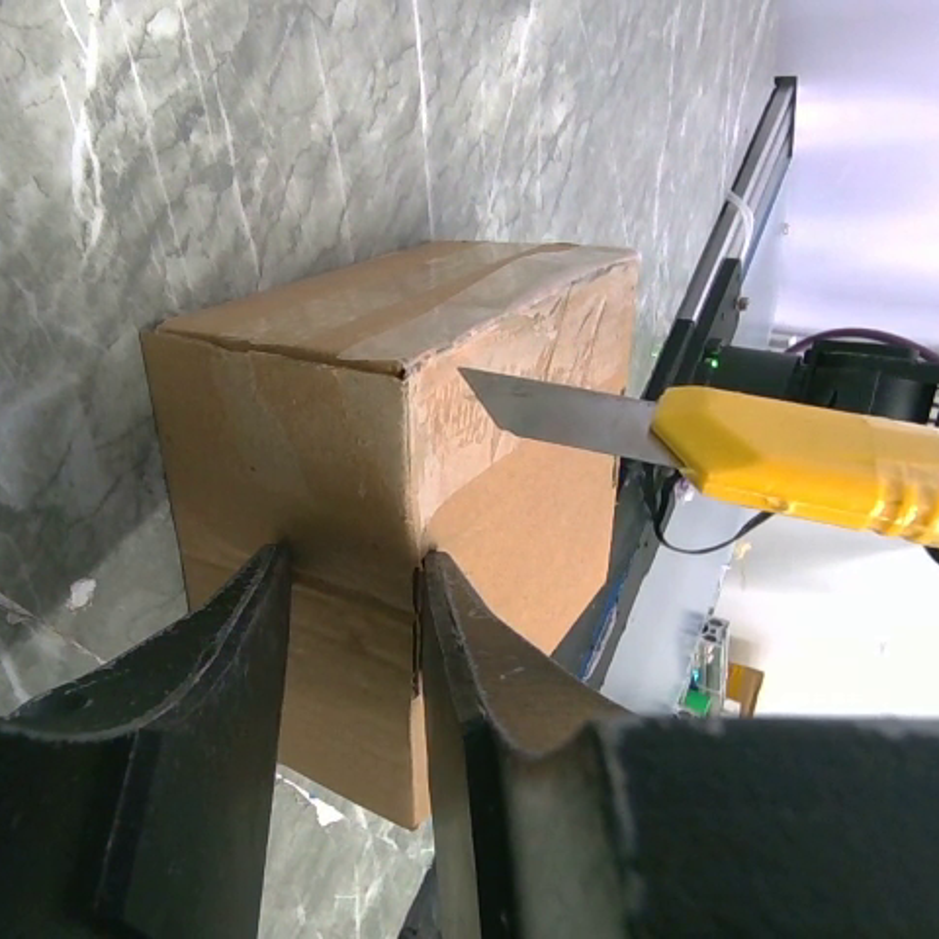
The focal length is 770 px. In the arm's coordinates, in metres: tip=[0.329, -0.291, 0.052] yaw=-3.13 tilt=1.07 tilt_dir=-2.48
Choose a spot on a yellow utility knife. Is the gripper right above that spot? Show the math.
Yellow utility knife: at (930, 488)
Spot straight below the gripper: (204, 517)
Error right in the image ≈ 0.007 m
Error up in the image ≈ 0.032 m
Image right, in the arm's axes = (cos(yaw), sin(yaw)) = (cos(-3.13), sin(-3.13)) = (-1.000, -0.012)
Image up, in the arm's axes = (-sin(yaw), cos(yaw)) = (0.012, -1.000)
Move = error right × image right + error up × image up = 0.007 × (-1.000, -0.012) + 0.032 × (0.012, -1.000) = (-0.007, -0.032) m
New position = tip + move = (0.329, -0.291) + (-0.007, -0.032) = (0.322, -0.323) m
Distance to move = √((-0.007)² + (-0.032)²) = 0.033 m
Lined up (within 0.02 m)? 0.033 ≥ 0.02, so no
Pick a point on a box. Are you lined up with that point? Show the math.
Box: at (321, 421)
Spot straight below the gripper: (204, 517)
Error right in the image ≈ -0.013 m (measured parallel to the ground, though from here the point appears right of the landing spot)
Error up in the image ≈ 0.032 m
Image right, in the arm's axes = (cos(yaw), sin(yaw)) = (cos(-3.13), sin(-3.13)) = (-1.000, -0.012)
Image up, in the arm's axes = (-sin(yaw), cos(yaw)) = (0.012, -1.000)
Move = error right × image right + error up × image up = -0.013 × (-1.000, -0.012) + 0.032 × (0.012, -1.000) = (0.013, -0.032) m
New position = tip + move = (0.329, -0.291) + (0.013, -0.032) = (0.342, -0.323) m
Distance to move = √(0.013² + (-0.032)²) = 0.035 m
Lined up (within 0.02 m)? 0.035 ≥ 0.02, so no
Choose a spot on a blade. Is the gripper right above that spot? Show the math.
Blade: at (531, 409)
Spot straight below the gripper: (204, 517)
Error right in the image ≈ 0.003 m
Error up in the image ≈ 0.035 m
Image right, in the arm's axes = (cos(yaw), sin(yaw)) = (cos(-3.13), sin(-3.13)) = (-1.000, -0.012)
Image up, in the arm's axes = (-sin(yaw), cos(yaw)) = (0.012, -1.000)
Move = error right × image right + error up × image up = 0.003 × (-1.000, -0.012) + 0.035 × (0.012, -1.000) = (-0.003, -0.035) m
New position = tip + move = (0.329, -0.291) + (-0.003, -0.035) = (0.326, -0.326) m
Distance to move = √((-0.003)² + (-0.035)²) = 0.035 m
Lined up (within 0.02 m)? 0.035 ≥ 0.02, so no
